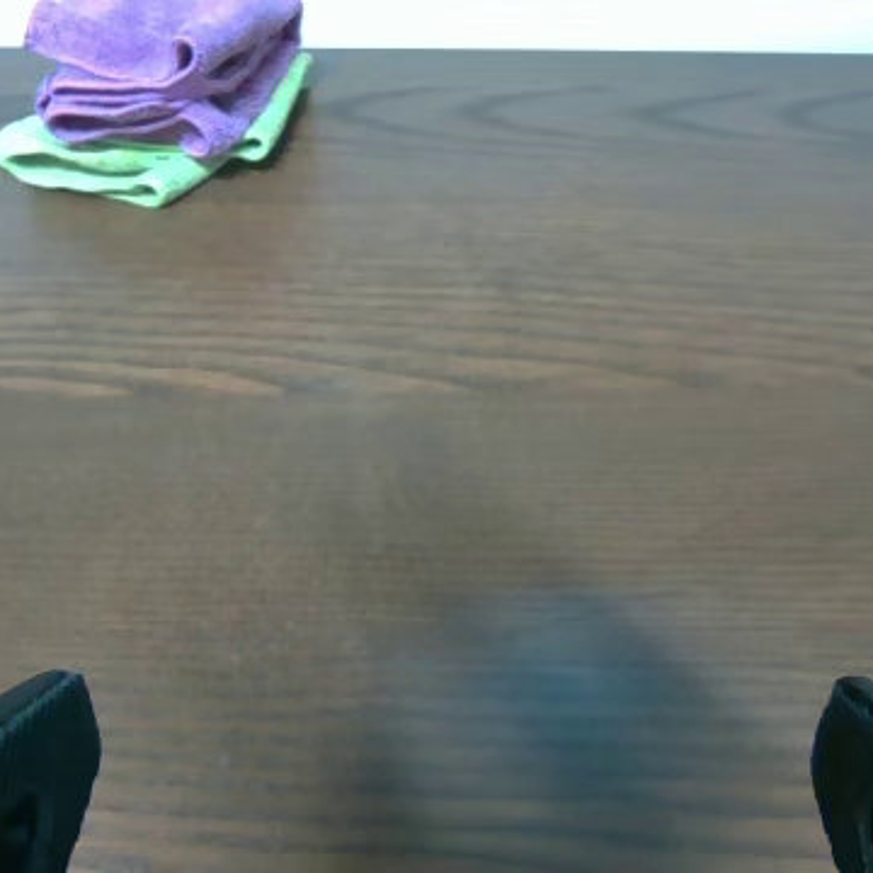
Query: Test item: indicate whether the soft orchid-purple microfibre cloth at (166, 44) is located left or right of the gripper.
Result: left
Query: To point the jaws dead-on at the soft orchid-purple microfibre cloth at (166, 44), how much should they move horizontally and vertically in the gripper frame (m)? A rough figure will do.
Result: left 0.14, up 0.08
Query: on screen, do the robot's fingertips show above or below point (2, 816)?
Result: above
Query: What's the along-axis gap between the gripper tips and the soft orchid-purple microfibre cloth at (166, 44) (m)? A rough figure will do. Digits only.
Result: 0.36
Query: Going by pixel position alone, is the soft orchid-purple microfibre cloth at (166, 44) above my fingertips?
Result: yes
